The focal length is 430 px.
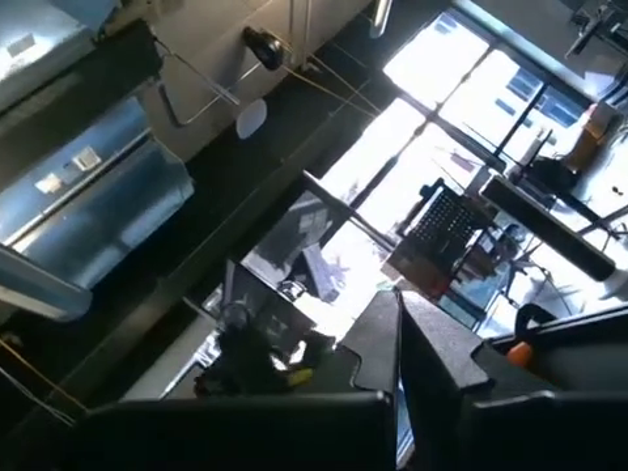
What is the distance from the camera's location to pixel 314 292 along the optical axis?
12.128 ft

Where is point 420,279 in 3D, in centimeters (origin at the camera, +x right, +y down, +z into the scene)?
(66.2, 27.0, 256.2)

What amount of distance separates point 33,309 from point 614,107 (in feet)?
18.715

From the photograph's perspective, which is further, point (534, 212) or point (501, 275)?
point (501, 275)

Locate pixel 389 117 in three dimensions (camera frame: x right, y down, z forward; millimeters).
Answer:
(839, -1303, 4612)

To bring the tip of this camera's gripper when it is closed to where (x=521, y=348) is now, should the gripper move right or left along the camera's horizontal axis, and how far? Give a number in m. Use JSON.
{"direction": "right", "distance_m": 0.310}

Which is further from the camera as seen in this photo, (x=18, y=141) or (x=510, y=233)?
(x=510, y=233)

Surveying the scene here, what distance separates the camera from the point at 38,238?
2697 millimetres

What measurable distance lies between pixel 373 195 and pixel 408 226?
176.5cm

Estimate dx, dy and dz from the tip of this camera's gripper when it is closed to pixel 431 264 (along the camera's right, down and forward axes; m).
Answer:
(0.701, 0.162, 2.441)

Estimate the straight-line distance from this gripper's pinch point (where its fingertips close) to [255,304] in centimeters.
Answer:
133.8

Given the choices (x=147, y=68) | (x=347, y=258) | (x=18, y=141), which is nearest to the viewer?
(x=18, y=141)

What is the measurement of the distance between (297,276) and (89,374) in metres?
1.781

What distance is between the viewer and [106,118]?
8.231 ft

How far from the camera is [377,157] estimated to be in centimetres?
444.5

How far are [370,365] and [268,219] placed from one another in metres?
4.157

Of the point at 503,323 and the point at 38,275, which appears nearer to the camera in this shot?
the point at 38,275

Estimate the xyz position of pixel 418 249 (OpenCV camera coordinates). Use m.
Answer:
(0.649, 0.085, 2.575)

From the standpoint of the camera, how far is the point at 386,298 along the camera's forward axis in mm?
96

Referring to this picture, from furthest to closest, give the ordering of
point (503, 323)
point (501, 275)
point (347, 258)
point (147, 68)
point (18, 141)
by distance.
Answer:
point (347, 258) > point (501, 275) > point (503, 323) > point (147, 68) > point (18, 141)

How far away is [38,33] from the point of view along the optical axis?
2.064m

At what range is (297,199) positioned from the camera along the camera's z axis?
4.255 metres

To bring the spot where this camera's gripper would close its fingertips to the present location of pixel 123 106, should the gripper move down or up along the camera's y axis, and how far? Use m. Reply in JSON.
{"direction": "up", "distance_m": 0.752}

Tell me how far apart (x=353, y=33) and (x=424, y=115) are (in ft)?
4.126

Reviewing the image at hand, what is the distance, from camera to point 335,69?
4.644m

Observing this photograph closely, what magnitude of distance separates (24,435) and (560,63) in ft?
20.602

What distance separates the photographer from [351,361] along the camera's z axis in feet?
0.220
